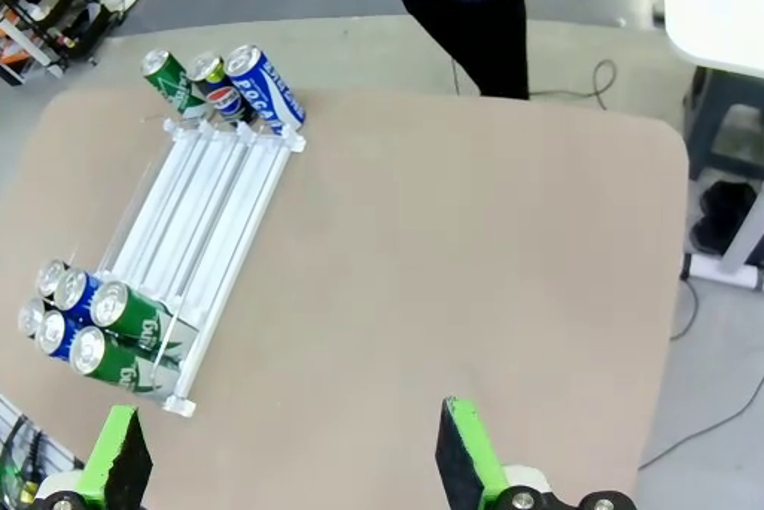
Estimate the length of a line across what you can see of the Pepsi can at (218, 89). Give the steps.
Actual size ≈ 11.0 cm
Opposite edges: (197, 56), (239, 122)
Size in pixels = √((239 − 197)² + (122 − 56)²) = 78 px
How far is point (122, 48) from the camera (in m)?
2.838
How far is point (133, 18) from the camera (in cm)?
295.4
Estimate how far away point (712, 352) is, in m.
1.083
